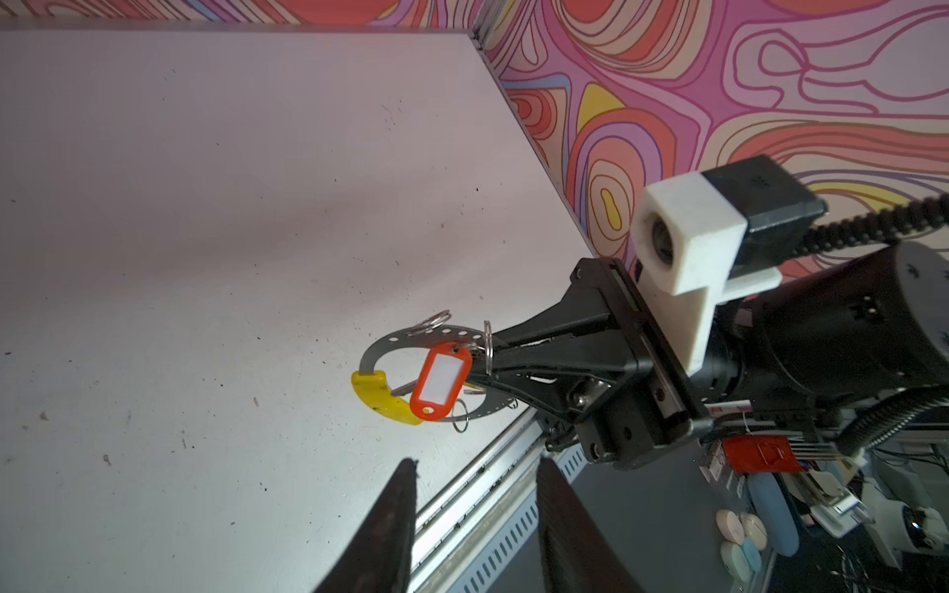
With respect to the fingers, the red oval plastic key tag is located on the left.
Along the camera's viewing axis, the red oval plastic key tag is 16.2cm out.
